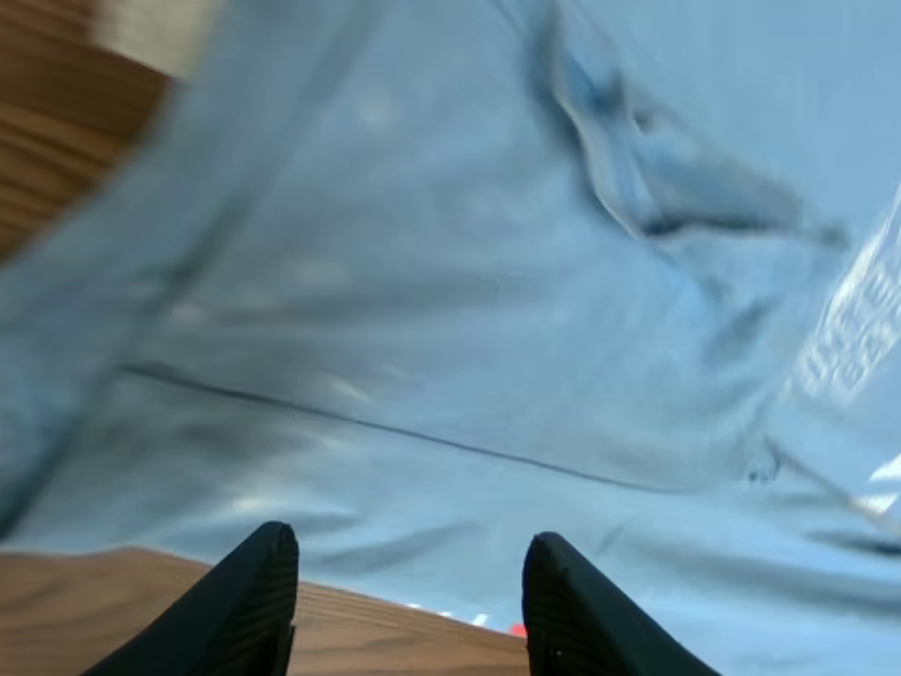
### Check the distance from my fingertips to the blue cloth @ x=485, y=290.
121 millimeters

